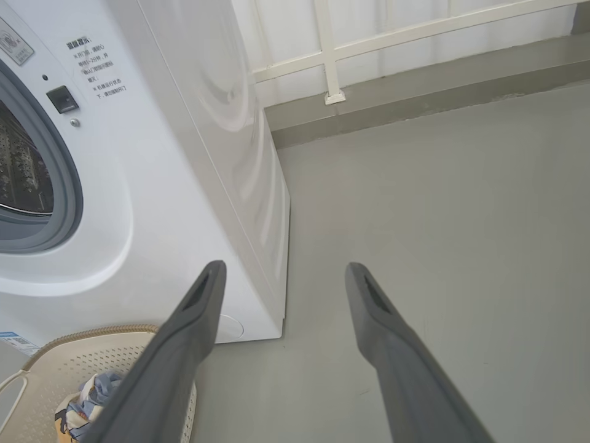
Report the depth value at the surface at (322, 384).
around 453mm

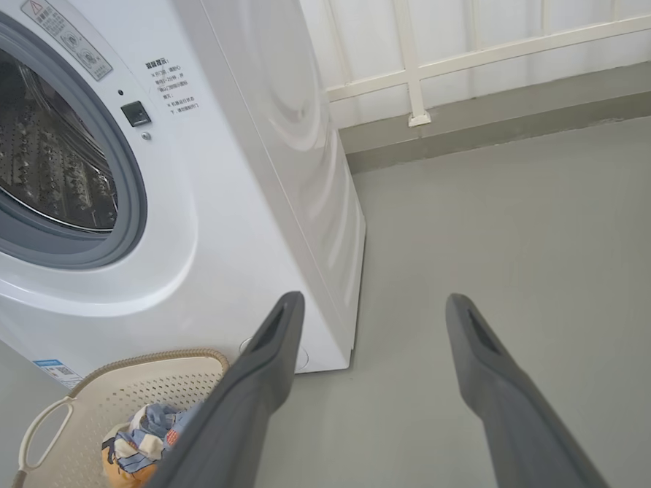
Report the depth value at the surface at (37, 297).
around 564mm

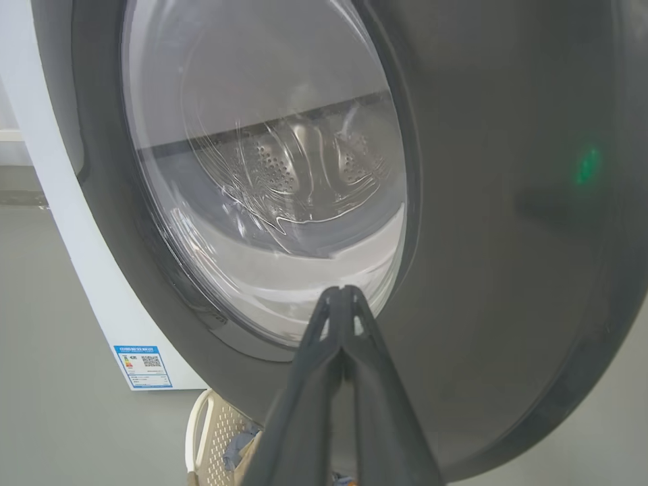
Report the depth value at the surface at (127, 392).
around 591mm

